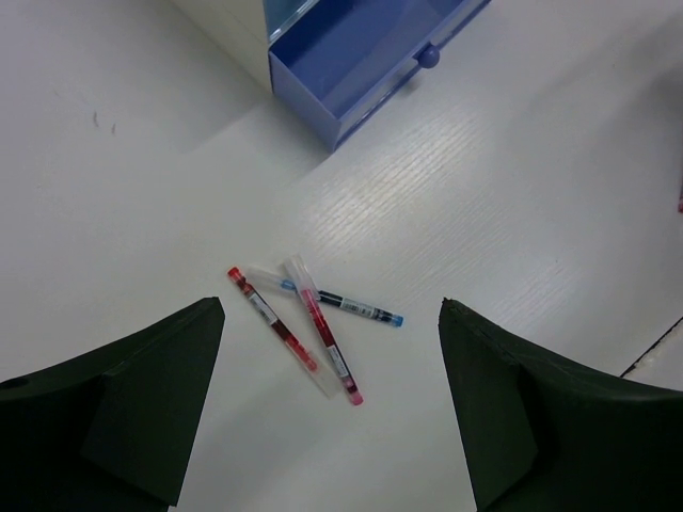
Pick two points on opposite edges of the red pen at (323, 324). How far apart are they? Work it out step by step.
Actual size ~ 14.0 cm
Endpoints: (291, 258), (362, 403)
Size in pixels = sqrt((362 - 291)**2 + (403 - 258)**2) = 161 px
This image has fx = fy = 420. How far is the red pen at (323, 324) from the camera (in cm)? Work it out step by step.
Depth = focal length * actual size / size in pixels = 420 * 14.0 / 161 = 36.5 cm
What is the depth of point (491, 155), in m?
0.396
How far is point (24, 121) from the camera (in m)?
0.348
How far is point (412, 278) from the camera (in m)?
0.380
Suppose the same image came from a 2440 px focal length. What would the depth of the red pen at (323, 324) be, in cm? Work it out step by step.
Depth = focal length * actual size / size in pixels = 2440 * 14.0 / 161 = 212.2 cm
